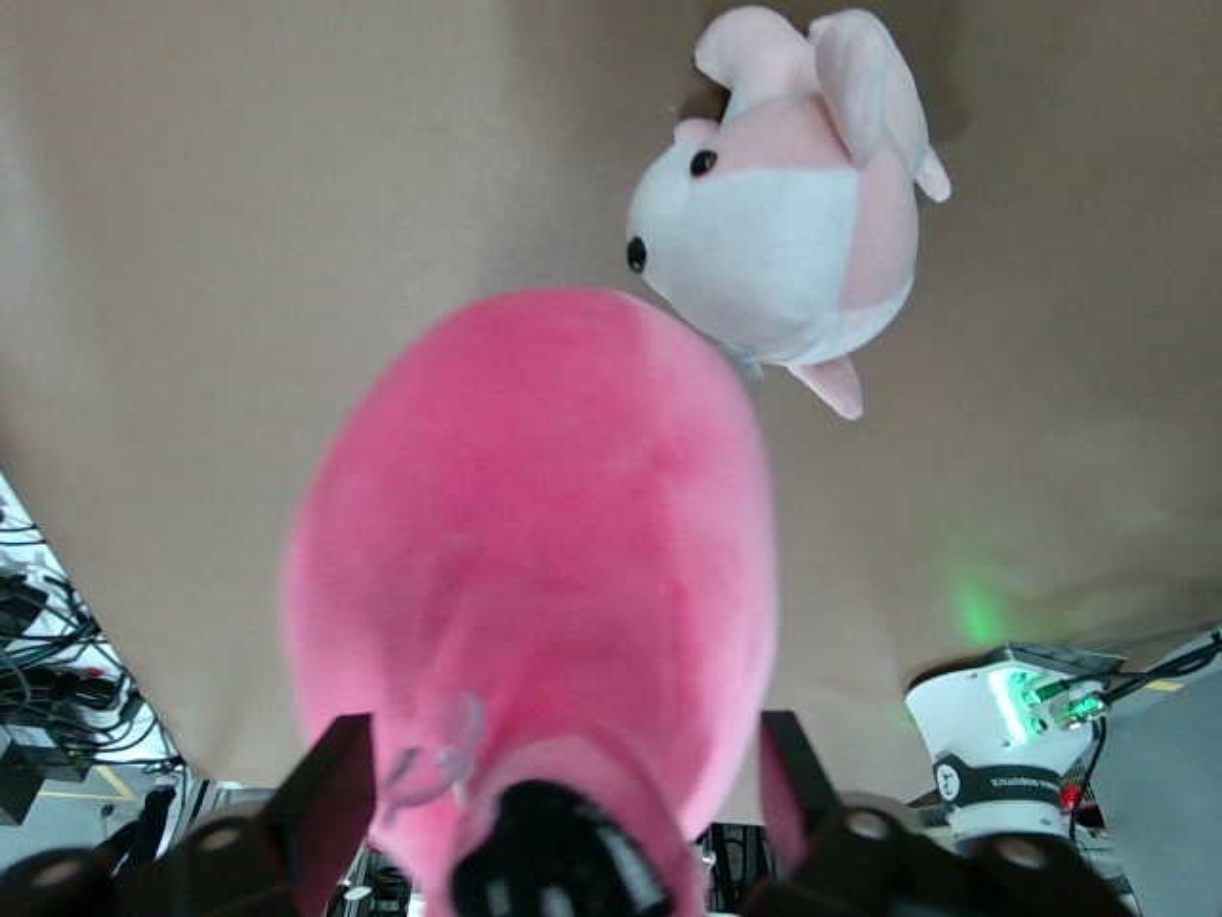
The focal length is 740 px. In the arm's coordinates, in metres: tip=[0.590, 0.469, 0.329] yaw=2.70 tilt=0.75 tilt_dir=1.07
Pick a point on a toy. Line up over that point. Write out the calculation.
Toy: pixel (545, 574)
Spot straight below the gripper: (616, 93)
Gap right in the picture ≈ -0.007 m
Gap up in the picture ≈ 0.010 m, after correcting for the viewing angle (in raw pixels, the point is below the landing spot)
Picture right, in the arm's axes = (cos(yaw), sin(yaw)) = (cos(2.70), sin(2.70)) = (-0.904, 0.427)
Picture up, in the arm's axes = (-sin(yaw), cos(yaw)) = (-0.427, -0.904)
Move = gap right * picture right + gap up * picture up = -0.007 * (-0.904, 0.427) + 0.010 * (-0.427, -0.904) = (0.002, -0.012) m
Goal = tip + move = (0.590, 0.469) + (0.002, -0.012) = (0.592, 0.457) m
Length of the move = sqrt(0.002^2 + (-0.012)^2) = 0.012 m
Lined up to begin with (within 0.02 m)? 0.012 < 0.02, so yes
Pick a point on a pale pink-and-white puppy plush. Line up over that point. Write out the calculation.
Pale pink-and-white puppy plush: pixel (795, 213)
Spot straight below the gripper: (616, 93)
Gap right in the picture ≈ 0.065 m
Gap up in the picture ≈ 0.031 m, after correcting for the viewing angle (in raw pixels, the point is below the landing spot)
Picture right, in the arm's axes = (cos(yaw), sin(yaw)) = (cos(2.70), sin(2.70)) = (-0.904, 0.427)
Picture up, in the arm's axes = (-sin(yaw), cos(yaw)) = (-0.427, -0.904)
Move = gap right * picture right + gap up * picture up = 0.065 * (-0.904, 0.427) + 0.031 * (-0.427, -0.904) = (-0.072, 0.000) m
Goal = tip + move = (0.590, 0.469) + (-0.072, 0.000) = (0.518, 0.469) m
Length of the move = sqrt((-0.072)^2 + 0.000^2) = 0.072 m
Lined up to begin with (within 0.02 m)? 0.072 >= 0.02, so no
